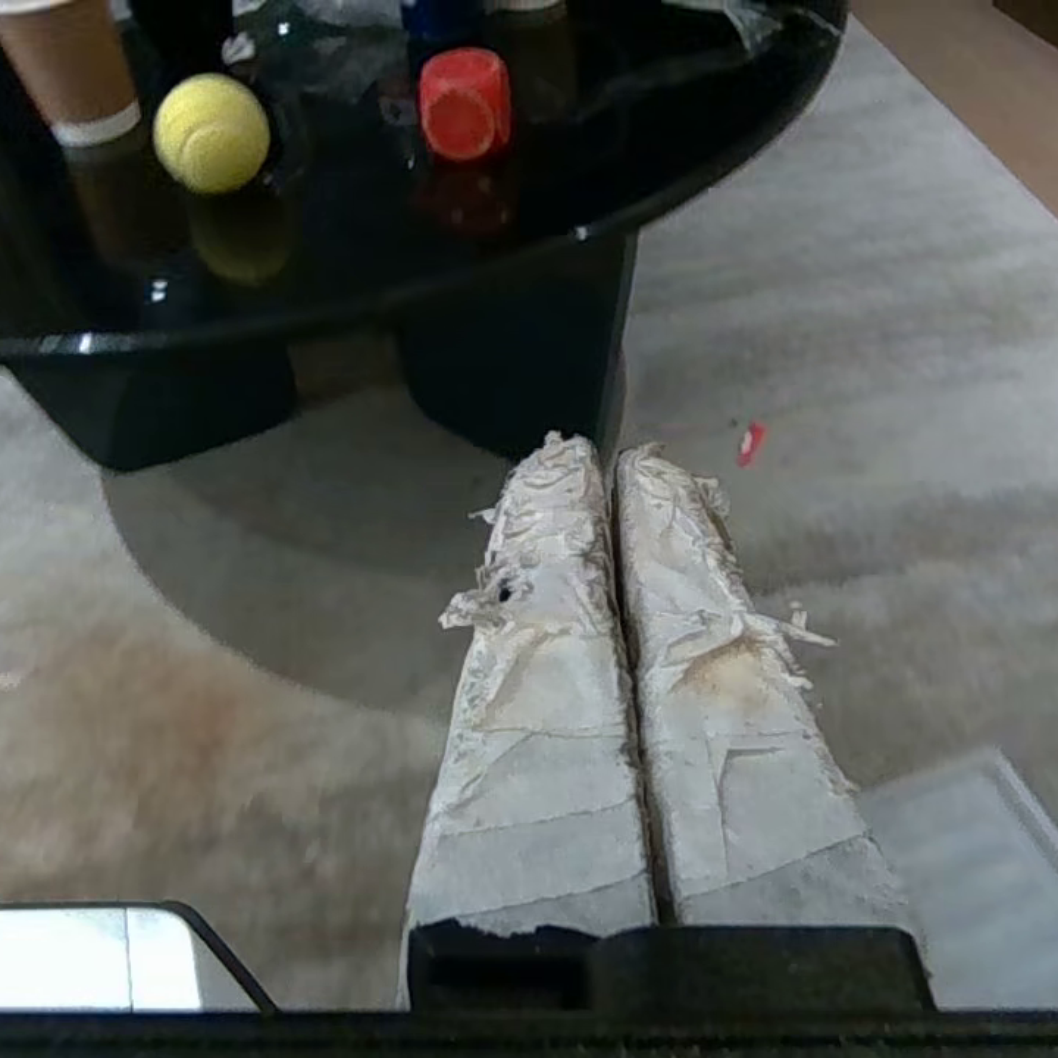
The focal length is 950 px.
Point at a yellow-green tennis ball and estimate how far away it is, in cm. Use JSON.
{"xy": [209, 119], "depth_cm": 54.6}
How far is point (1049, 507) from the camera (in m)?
0.923
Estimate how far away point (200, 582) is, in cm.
94.9
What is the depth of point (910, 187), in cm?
131.1
